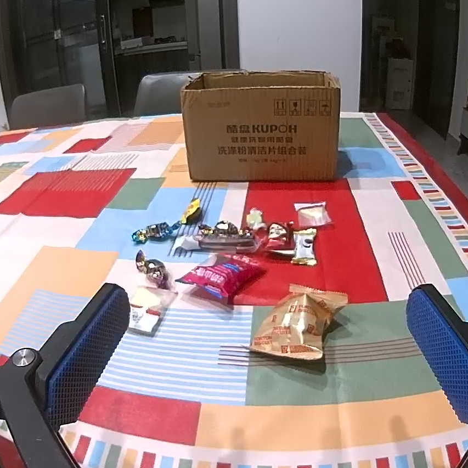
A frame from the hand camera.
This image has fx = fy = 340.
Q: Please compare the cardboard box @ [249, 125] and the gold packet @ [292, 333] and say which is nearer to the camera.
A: The gold packet.
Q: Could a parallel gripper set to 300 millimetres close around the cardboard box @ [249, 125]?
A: Yes.
